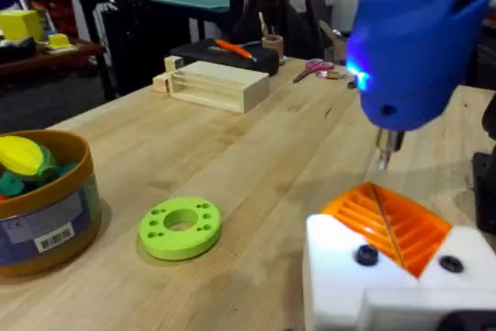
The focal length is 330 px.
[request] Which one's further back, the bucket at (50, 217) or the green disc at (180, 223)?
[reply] the green disc
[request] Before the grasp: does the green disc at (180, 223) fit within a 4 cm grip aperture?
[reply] nope
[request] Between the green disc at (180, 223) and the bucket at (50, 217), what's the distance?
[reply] 12.9 cm
